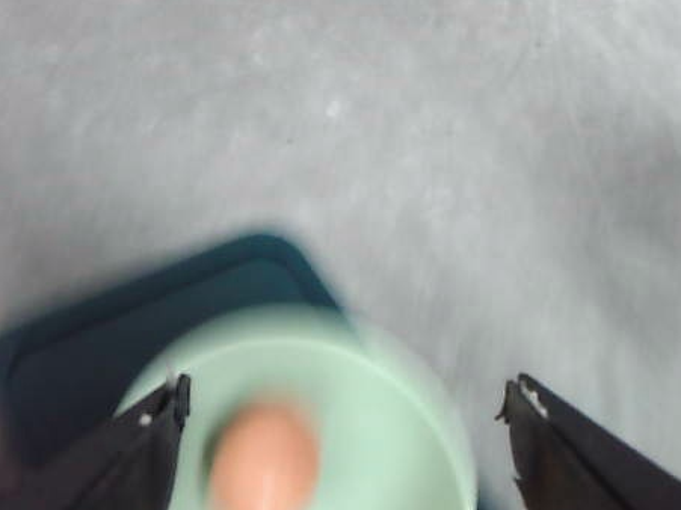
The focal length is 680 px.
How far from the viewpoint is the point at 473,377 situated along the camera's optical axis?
1.178ft

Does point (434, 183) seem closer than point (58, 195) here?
No

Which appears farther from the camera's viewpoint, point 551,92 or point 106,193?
point 551,92

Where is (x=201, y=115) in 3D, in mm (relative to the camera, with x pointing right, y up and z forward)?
(-85, 86, 421)

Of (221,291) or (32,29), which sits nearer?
(221,291)

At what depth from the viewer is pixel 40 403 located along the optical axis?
0.309 meters

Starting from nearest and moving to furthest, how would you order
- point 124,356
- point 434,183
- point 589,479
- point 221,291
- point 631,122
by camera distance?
1. point 589,479
2. point 124,356
3. point 221,291
4. point 434,183
5. point 631,122

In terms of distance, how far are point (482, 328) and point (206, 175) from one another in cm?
17.9

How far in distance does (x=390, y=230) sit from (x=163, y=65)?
7.15 inches

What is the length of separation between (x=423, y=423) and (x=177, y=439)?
0.578ft

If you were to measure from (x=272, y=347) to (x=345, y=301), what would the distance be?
0.290 feet

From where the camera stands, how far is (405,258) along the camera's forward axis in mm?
391

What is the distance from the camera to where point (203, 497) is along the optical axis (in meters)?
0.295

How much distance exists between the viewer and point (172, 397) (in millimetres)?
118

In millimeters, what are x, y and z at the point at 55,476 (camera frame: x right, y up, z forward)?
(-37, -29, 92)

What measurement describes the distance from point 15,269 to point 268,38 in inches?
8.98

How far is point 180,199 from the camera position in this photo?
0.384 metres

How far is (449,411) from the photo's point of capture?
0.347 meters

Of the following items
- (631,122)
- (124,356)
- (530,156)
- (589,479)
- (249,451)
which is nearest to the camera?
(589,479)

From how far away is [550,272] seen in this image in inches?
15.95

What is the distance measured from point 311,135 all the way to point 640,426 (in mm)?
250

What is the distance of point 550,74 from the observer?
0.503 meters

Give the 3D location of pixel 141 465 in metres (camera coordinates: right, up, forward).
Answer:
(-0.029, -0.031, 0.103)
